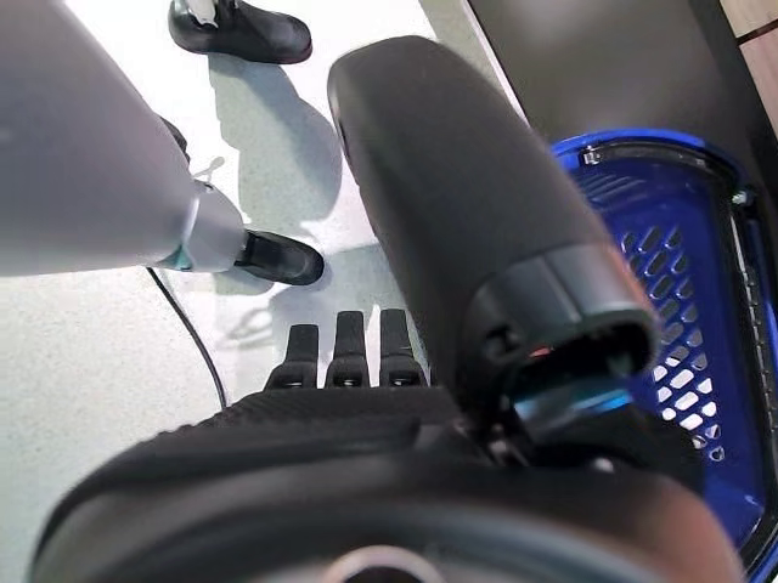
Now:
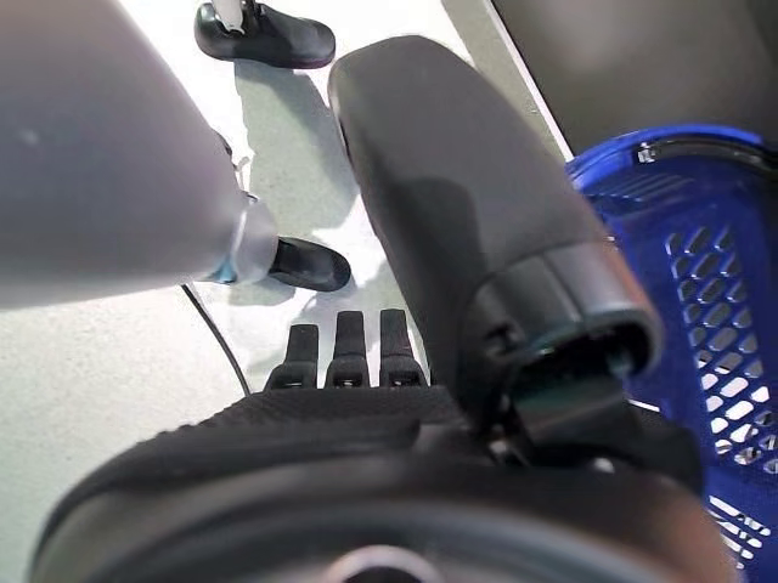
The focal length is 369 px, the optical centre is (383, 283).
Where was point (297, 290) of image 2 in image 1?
[272, 285]
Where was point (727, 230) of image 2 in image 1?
[676, 229]
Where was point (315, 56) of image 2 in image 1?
[290, 51]
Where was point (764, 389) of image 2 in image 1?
[708, 380]
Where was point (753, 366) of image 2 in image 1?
[698, 359]
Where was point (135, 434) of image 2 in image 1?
[104, 425]
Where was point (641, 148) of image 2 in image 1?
[586, 151]
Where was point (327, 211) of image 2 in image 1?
[301, 206]
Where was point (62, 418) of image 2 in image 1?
[32, 409]
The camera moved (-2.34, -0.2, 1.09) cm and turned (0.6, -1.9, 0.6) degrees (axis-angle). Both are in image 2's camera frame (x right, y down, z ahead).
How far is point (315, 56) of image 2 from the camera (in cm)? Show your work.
Match in image 1: (290, 51)
Lens distortion: small
Corrected for the turn = (290, 51) rotated by (-0.6, 1.9, -0.6) degrees = (301, 59)
Shift in x = 301 − 315 = -14 px
Pixels from centre = 301 − 383 = -82 px
Depth = (focal length × move right − pixels from centre × move ahead) / shift = (369 × (-2.34) − (-82) × 1.09) / (-14) = (-863.46 − (-89.38)) / (-14) = -774.08 / (-14) = 55.3 cm
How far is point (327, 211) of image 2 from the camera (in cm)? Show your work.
Match in image 1: (301, 206)
Lens distortion: small
Corrected for the turn = (301, 206) rotated by (-0.6, 1.9, -0.6) degrees = (313, 211)
Shift in x = 313 − 327 = -14 px
Pixels from centre = 313 − 383 = -70 px
Depth = (focal length × move right − pixels from centre × move ahead) / shift = (369 × (-2.34) − (-70) × 1.09) / (-14) = (-863.46 − (-76.3)) / (-14) = -787.16 / (-14) = 56.2 cm
